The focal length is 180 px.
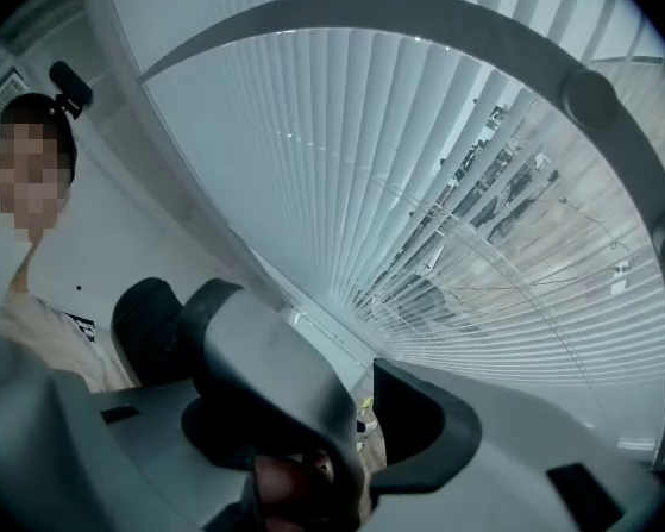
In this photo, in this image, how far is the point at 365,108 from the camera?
0.500 ft

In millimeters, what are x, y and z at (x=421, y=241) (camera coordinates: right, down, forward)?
(132, -38, 250)

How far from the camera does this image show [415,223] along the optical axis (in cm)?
23.4

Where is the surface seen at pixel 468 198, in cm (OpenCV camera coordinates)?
(14.1, -7.1, 15.6)

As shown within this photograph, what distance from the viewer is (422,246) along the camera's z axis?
0.256 metres

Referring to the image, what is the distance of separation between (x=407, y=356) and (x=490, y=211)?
2.710 feet

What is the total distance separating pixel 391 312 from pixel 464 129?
0.492 metres

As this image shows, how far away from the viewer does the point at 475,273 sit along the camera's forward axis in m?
0.217

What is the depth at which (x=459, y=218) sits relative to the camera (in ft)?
0.592

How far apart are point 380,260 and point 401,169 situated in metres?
0.202

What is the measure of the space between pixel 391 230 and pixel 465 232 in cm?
11.2

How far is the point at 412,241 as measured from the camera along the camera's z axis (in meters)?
0.264

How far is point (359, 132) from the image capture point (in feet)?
0.595

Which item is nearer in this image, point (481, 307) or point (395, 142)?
point (395, 142)

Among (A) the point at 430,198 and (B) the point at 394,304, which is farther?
(B) the point at 394,304

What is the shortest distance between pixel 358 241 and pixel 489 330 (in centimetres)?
31.4

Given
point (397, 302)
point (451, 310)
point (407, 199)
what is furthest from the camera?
point (397, 302)

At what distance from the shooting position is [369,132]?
0.571ft

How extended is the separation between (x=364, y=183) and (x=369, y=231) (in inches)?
3.76

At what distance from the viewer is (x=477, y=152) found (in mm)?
118

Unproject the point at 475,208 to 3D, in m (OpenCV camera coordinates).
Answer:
(0.151, -0.062, 0.158)

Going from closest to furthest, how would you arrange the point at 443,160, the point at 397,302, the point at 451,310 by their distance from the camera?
the point at 443,160 < the point at 451,310 < the point at 397,302

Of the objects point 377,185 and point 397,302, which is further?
point 397,302
